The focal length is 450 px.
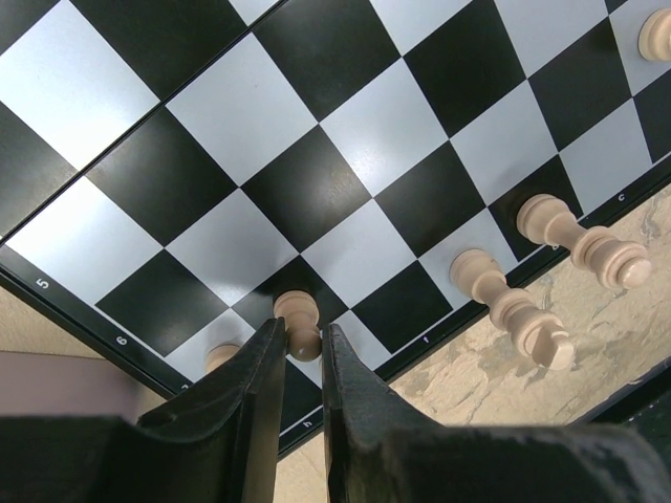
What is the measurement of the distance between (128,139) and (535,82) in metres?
0.13

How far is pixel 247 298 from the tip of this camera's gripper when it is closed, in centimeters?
2.6

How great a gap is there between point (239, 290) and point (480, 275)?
0.283 ft

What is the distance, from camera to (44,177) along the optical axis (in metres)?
0.13

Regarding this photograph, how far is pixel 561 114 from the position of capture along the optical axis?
0.16m

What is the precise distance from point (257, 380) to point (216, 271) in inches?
2.76

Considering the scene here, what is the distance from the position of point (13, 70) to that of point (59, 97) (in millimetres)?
12

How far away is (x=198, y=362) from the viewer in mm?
168

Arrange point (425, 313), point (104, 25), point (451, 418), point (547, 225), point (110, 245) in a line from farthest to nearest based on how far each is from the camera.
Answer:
point (451, 418), point (425, 313), point (547, 225), point (110, 245), point (104, 25)

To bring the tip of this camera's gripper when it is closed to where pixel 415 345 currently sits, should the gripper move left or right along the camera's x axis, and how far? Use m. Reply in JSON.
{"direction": "right", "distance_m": 0.044}

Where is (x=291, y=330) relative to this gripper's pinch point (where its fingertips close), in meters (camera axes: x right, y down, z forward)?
(-0.004, 0.000, -0.002)

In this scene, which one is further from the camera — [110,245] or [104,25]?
[110,245]

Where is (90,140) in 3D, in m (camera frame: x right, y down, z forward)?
(-0.069, -0.031, 0.126)

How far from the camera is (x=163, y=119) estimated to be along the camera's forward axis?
5.04 inches

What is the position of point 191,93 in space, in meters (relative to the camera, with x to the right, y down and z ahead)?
(-0.041, -0.045, 0.127)

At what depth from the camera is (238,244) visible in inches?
5.94

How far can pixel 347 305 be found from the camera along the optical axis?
6.79 inches

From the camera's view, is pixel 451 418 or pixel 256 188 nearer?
pixel 256 188

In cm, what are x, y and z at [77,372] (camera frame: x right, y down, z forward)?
(-9.7, 4.6, 16.7)

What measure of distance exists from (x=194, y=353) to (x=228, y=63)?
0.10 m

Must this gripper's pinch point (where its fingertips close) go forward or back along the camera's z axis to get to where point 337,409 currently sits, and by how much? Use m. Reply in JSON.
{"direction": "back", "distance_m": 0.072}

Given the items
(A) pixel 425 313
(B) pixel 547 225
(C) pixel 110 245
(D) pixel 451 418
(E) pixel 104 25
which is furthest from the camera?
(D) pixel 451 418

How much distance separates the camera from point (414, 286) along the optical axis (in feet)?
0.58

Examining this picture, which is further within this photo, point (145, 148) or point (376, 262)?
point (376, 262)

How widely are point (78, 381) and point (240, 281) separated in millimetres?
73

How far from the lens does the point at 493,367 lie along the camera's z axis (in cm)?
23.3

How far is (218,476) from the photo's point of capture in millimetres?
52
